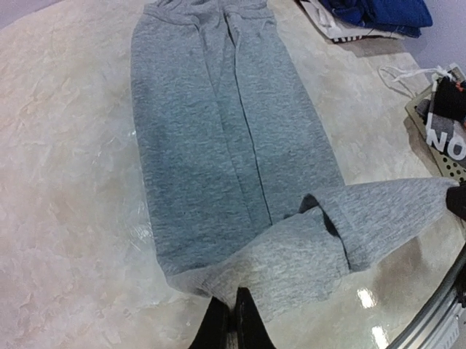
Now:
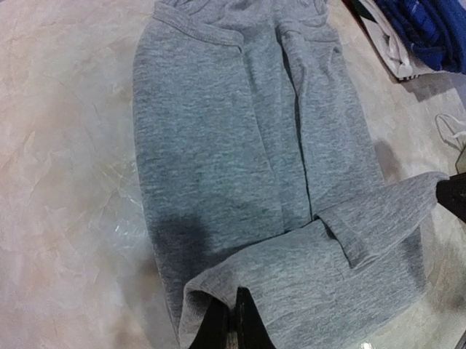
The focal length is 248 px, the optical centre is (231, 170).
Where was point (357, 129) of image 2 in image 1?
[285, 69]
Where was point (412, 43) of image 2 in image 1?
[333, 9]
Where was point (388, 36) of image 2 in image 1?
[318, 9]
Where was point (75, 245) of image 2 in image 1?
[88, 135]
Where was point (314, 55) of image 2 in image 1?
[252, 27]
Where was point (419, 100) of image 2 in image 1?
[357, 57]
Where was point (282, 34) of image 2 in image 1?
[226, 15]
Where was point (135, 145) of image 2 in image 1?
[131, 78]
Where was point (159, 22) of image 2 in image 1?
[147, 15]
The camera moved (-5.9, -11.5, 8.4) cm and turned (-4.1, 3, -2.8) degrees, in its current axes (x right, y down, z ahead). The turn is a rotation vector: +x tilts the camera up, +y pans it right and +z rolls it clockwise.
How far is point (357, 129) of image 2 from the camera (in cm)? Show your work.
Match in image 1: (285, 69)
Lens distortion: too large to triangulate
Depth: about 22.0 cm
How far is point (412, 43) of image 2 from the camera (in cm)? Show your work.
Match in image 1: (333, 9)
Lens distortion: too large to triangulate
Depth: about 21.3 cm
